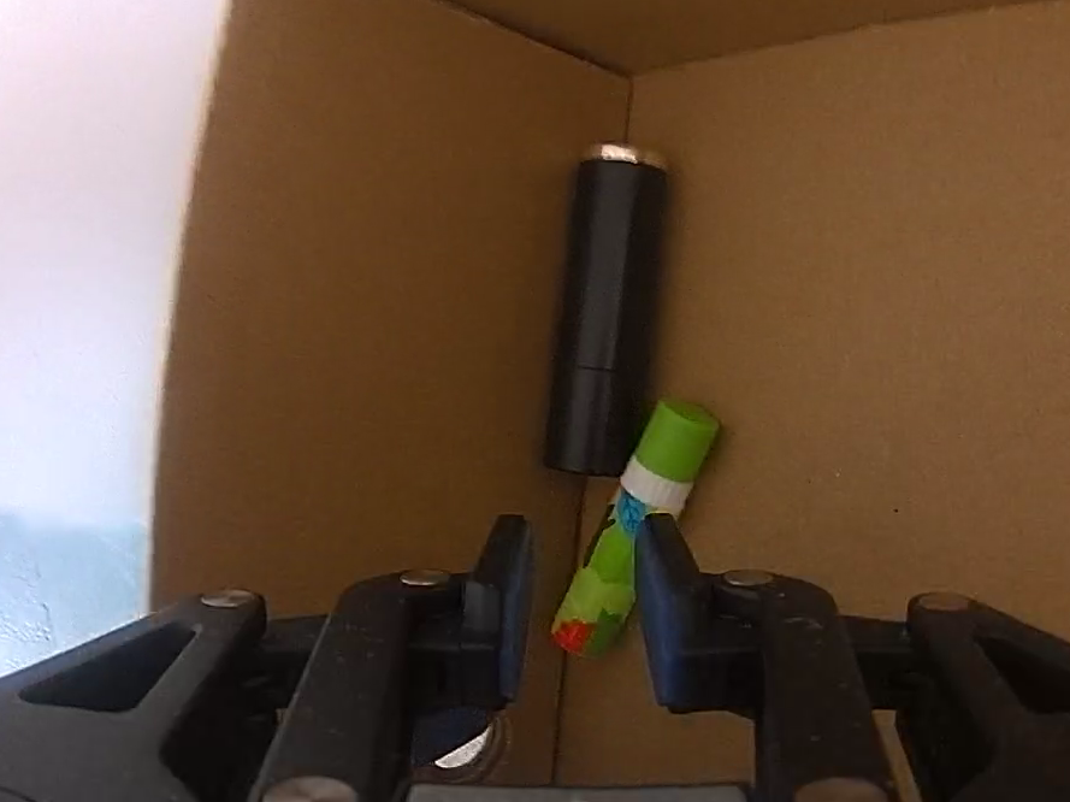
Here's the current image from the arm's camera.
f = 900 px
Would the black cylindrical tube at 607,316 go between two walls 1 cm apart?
No.
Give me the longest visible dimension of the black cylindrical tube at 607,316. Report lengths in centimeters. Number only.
8.0
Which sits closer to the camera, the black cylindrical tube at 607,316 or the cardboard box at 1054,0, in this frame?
cardboard box
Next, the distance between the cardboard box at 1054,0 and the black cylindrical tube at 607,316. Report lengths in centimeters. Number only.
12.6
